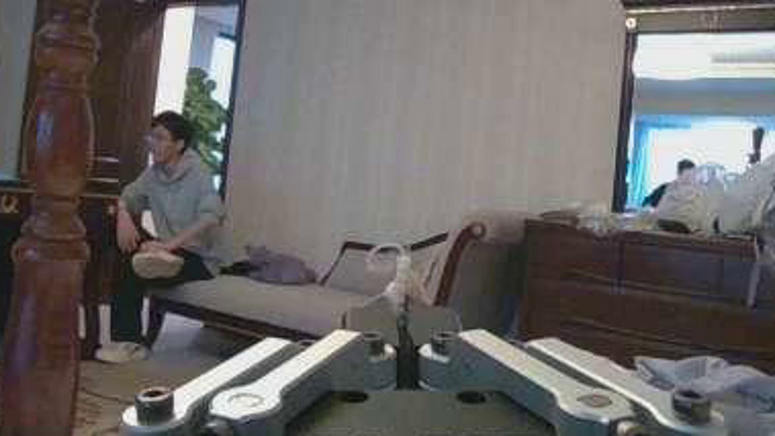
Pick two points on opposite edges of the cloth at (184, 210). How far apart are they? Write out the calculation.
Real size ≈ 41.2 cm
Edge pixels: (164, 239), (211, 172)
Size in pixels = √((211 - 164)² + (239 - 172)²) = 82 px
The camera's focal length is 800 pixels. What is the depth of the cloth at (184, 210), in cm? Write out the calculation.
Distance = focal length × real size / size in pixels = 800 × 41.2 / 82 = 402.0 cm
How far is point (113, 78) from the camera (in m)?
5.281
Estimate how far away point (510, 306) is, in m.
3.643
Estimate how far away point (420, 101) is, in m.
4.215
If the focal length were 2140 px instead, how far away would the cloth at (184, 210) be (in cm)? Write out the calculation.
Distance = focal length × real size / size in pixels = 2140 × 41.2 / 82 = 1075.2 cm
